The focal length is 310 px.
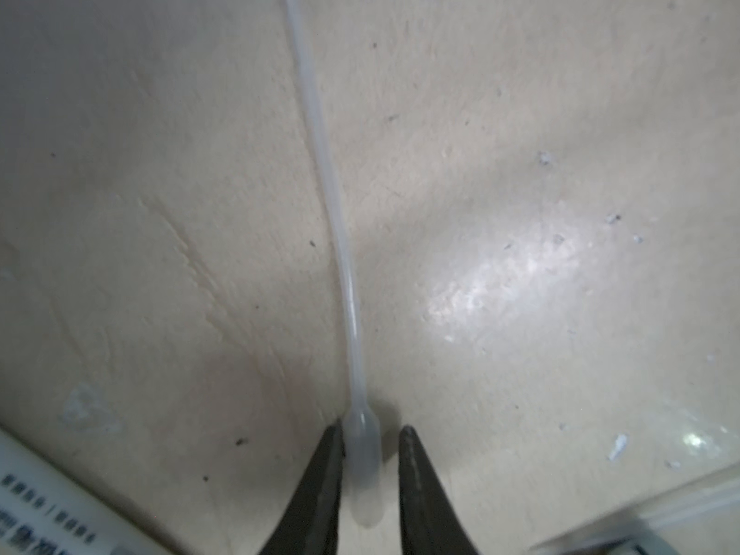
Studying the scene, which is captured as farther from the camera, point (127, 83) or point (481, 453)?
point (481, 453)

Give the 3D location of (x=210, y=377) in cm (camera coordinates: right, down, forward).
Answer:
(-4.7, 2.7, 9.2)

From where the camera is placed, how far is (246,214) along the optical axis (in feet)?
0.27

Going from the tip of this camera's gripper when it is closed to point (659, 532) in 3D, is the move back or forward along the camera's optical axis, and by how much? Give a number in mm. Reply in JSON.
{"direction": "forward", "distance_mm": 21}

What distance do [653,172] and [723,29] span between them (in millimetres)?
35

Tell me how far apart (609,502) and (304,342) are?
121 millimetres

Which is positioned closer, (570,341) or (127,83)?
(127,83)

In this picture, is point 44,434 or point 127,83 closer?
point 127,83

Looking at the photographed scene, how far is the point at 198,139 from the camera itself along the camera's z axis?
0.253 ft

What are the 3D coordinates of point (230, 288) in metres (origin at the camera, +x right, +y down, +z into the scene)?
(-0.039, 0.003, 0.086)

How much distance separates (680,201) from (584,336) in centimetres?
4.4

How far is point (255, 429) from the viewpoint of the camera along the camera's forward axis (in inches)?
3.82

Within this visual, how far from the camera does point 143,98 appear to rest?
74mm

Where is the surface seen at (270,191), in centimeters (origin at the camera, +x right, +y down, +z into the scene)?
(-2.6, -2.1, 8.1)

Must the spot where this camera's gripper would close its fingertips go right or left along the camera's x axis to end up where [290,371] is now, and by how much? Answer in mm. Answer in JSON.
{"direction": "left", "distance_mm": 23}

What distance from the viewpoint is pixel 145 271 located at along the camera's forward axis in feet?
0.28

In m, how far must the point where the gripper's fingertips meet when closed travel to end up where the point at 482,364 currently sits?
0.04

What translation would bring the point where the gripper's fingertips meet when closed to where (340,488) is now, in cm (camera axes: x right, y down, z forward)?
(-0.9, 1.2, 0.1)

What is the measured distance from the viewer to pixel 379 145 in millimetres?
80

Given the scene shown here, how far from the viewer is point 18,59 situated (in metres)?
0.07

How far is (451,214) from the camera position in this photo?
85 millimetres

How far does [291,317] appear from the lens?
8.9cm

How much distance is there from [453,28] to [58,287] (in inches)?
4.73

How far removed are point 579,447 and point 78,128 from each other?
0.555 feet

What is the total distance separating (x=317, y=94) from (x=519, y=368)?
0.09 metres
